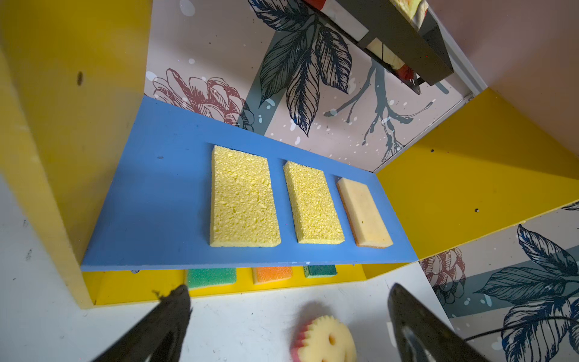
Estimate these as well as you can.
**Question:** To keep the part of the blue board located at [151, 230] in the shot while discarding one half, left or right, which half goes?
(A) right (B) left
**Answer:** A

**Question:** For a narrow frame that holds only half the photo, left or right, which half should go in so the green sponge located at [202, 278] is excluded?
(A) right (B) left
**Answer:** A

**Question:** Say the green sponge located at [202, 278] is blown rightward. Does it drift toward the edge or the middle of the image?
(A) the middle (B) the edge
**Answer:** A

